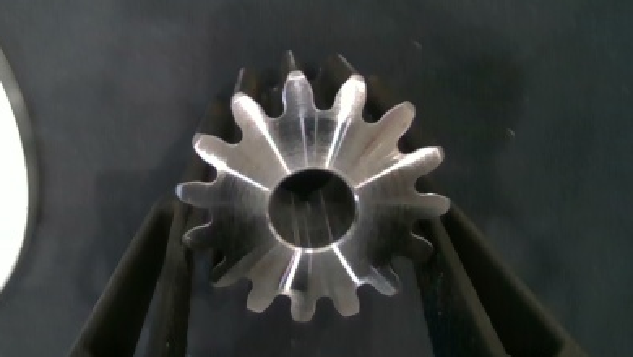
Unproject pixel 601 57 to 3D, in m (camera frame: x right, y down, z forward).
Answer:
(0.068, -0.029, 0.140)

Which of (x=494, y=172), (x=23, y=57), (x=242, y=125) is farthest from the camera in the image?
(x=494, y=172)

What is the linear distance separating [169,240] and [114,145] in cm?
5.5

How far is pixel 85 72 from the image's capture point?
13.1 centimetres

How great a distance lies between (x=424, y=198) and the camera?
10.1 centimetres

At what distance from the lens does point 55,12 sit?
125mm

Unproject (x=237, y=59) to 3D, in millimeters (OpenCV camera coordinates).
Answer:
(-20, -30, 133)

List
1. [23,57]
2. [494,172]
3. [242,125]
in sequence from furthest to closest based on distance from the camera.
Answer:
1. [494,172]
2. [23,57]
3. [242,125]

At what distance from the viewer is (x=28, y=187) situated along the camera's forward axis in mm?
136

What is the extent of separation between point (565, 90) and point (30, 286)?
6.32 inches

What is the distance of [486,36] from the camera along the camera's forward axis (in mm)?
136

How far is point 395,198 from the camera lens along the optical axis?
100 mm

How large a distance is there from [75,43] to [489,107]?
0.10m

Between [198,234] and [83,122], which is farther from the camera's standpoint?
[83,122]

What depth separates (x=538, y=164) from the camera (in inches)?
5.86

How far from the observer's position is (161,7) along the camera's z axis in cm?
12.7

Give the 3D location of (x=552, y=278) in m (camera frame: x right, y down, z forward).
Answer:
(0.069, 0.030, 0.163)

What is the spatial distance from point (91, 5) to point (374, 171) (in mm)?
81

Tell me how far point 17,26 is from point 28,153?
0.03 m

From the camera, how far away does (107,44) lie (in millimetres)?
129

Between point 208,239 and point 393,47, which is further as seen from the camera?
point 393,47

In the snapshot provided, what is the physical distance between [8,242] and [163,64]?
0.07m

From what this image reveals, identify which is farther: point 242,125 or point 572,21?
point 572,21
